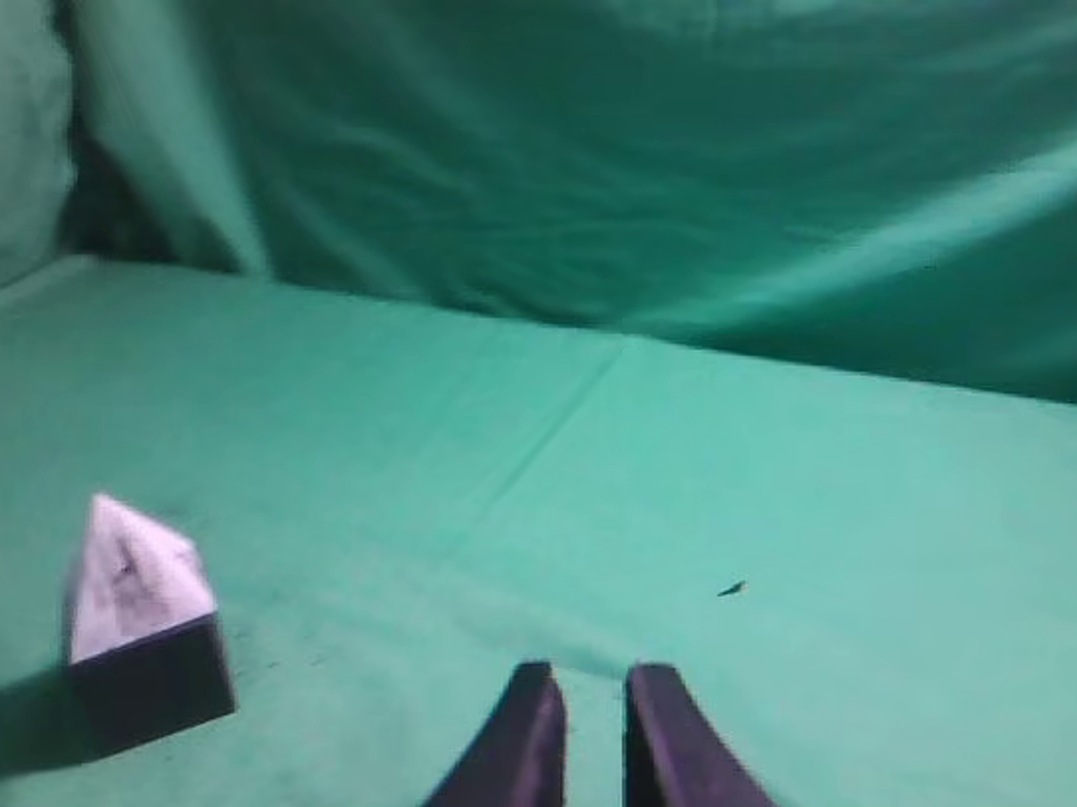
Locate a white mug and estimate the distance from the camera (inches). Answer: white mug not found
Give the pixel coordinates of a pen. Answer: not in this picture
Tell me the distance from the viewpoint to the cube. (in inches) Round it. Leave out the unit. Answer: 17
